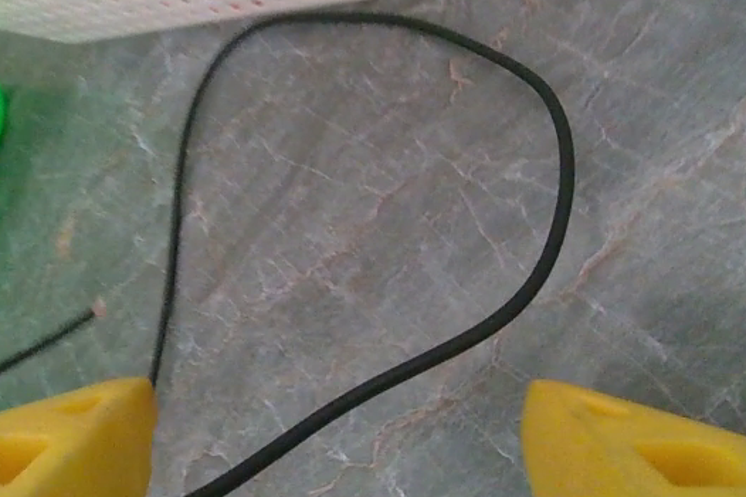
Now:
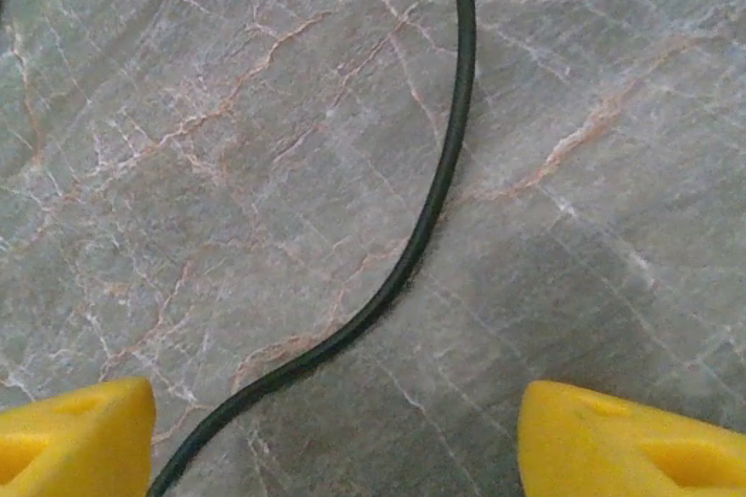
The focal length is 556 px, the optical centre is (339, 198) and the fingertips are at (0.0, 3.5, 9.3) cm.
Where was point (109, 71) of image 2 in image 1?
[265, 224]
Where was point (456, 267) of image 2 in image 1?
[524, 354]
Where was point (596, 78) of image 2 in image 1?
[608, 212]
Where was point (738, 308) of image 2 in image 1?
[730, 375]
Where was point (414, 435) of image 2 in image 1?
[507, 479]
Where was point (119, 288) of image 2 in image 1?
[286, 381]
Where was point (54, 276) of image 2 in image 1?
[239, 373]
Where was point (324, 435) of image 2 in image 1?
[442, 481]
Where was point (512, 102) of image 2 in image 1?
[551, 233]
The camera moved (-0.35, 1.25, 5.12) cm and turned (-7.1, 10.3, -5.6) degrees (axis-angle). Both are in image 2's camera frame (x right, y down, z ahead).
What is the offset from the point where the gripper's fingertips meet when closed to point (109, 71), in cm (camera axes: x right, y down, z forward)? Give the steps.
Same point in image 1: (265, 224)
Lens distortion: small
Corrected for the turn = (265, 224) rotated by (7.1, -10.3, 5.6) degrees = (160, 142)
Shift in y = 142 - 71 = 71 px
Pixels from centre = 142 - 198 = -56 px
Depth = (focal length × move down - pixels from centre × move ahead) / shift = (556 × 1.25 - (-56) × 5.12) / 71 = (695 - (-286.72)) / 71 = 981.72 / 71 = 13.8 cm
Right of the camera = (x - centre x) × depth / focal length = (109 - 339) × 13.8 / 556 = -5.7 cm
Down from the camera = (y - centre y) × depth / focal length = (71 - 198) × 13.8 / 556 = -3.2 cm
From the fingertips = (right, down, depth) - fingertips = (-5.7, -3.2, 13.8) - (0.0, 3.5, 9.3) = (-5.7, -6.7, 4.5) cm
Between the fingers? no
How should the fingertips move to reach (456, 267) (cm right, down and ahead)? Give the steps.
Same point in image 1: (524, 354)
Lens distortion: small
Corrected for the turn = (524, 354) rotated by (7.1, -10.3, 5.6) degrees = (403, 289)
Shift in x = 403 - 456 = -53 px
Pixels from centre = 403 - 339 = 64 px
Depth = (focal length × move right - pixels from centre × move ahead) / shift = (556 × (-0.35) - 64 × 5.12) / (-53) = (-194.6 - 327.68) / (-53) = -522.28 / (-53) = 9.9 cm
Right of the camera = (x - centre x) × depth / focal length = (456 - 339) × 9.9 / 556 = 2.1 cm
Down from the camera = (y - centre y) × depth / focal length = (267 - 198) × 9.9 / 556 = 1.2 cm
From the fingertips = (right, down, depth) - fingertips = (2.1, 1.2, 9.9) - (0.0, 3.5, 9.3) = (2.1, -2.3, 0.6) cm
Between the fingers? no
